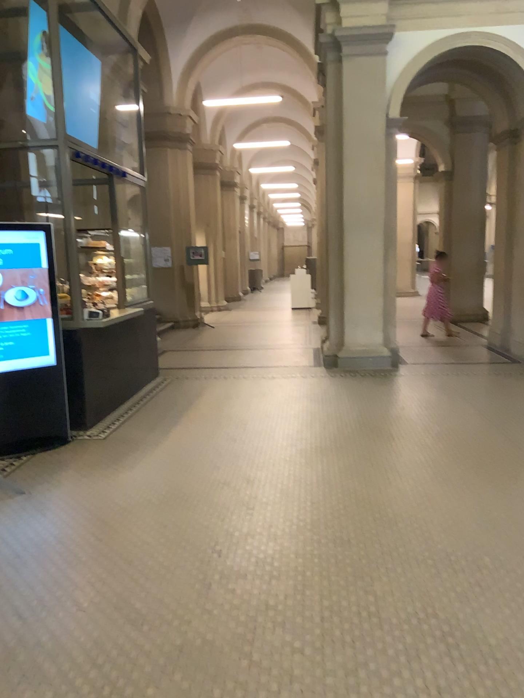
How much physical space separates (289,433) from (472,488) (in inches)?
65.3

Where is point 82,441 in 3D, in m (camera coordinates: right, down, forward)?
(-1.53, 0.80, 4.90)

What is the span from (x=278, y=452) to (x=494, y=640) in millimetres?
2377

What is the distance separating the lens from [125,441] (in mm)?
4840

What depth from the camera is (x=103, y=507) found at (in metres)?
3.56

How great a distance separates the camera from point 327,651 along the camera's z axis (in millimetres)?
2201

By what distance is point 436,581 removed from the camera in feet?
8.72

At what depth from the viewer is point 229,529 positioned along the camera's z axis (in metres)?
3.23

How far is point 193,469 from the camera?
13.7 ft

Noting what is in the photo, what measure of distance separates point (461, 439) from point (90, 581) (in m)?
3.04

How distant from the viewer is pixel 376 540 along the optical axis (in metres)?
3.05

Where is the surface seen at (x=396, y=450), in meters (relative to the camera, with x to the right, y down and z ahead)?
(1.01, 0.78, 4.42)

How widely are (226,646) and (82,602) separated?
28.8 inches

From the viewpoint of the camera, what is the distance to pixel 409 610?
244 cm

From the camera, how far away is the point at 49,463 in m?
4.39

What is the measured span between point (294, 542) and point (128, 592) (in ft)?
2.90

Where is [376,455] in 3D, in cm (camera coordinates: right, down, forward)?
(84, 81, 432)
